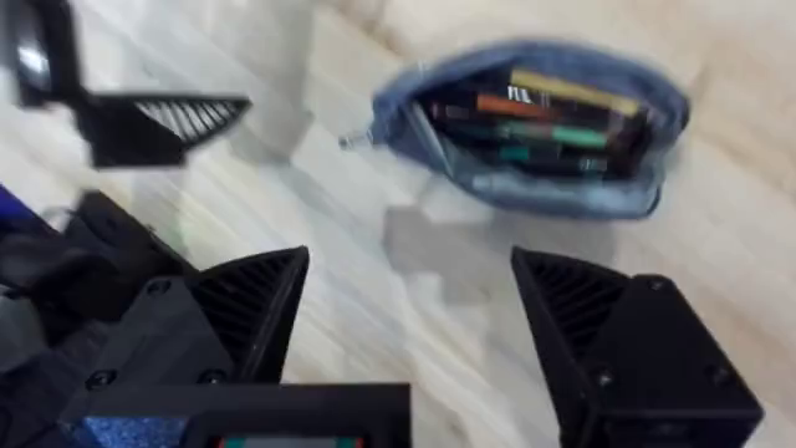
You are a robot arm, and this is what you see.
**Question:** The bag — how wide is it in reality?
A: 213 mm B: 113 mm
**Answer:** B: 113 mm

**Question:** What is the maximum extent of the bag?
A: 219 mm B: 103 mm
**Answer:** A: 219 mm

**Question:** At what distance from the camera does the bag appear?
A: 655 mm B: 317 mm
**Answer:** B: 317 mm

